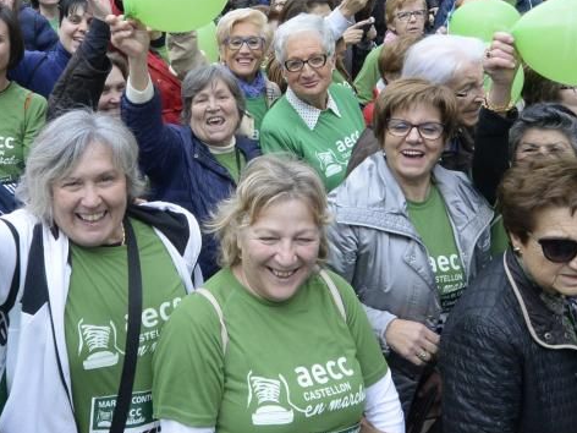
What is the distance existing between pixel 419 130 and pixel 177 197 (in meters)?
1.02

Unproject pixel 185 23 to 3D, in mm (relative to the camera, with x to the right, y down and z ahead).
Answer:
(-447, -822, 2468)

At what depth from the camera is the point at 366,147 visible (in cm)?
262

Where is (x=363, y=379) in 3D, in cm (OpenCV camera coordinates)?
(20, 47, 192)

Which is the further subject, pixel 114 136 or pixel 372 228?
pixel 372 228

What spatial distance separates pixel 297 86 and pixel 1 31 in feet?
4.86

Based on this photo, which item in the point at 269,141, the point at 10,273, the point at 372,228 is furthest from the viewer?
the point at 269,141

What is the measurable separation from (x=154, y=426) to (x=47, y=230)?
2.37 feet

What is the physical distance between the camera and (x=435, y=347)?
2132 millimetres

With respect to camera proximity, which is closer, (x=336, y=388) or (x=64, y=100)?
(x=336, y=388)

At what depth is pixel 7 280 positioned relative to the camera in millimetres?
1695

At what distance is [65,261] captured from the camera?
68.4 inches

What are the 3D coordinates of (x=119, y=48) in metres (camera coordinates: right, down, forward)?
(-0.69, -0.68, 2.33)

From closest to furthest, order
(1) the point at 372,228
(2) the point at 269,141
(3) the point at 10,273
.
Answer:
1. (3) the point at 10,273
2. (1) the point at 372,228
3. (2) the point at 269,141

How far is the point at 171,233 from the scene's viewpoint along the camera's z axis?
1.99m

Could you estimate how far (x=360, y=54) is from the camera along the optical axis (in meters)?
5.28

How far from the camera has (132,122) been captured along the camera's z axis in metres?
2.32

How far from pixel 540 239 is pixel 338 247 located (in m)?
0.67

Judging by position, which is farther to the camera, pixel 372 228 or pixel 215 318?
pixel 372 228

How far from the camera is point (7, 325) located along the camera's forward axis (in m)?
1.95

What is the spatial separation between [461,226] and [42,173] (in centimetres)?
154

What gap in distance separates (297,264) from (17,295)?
825 millimetres

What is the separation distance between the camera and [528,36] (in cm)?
244
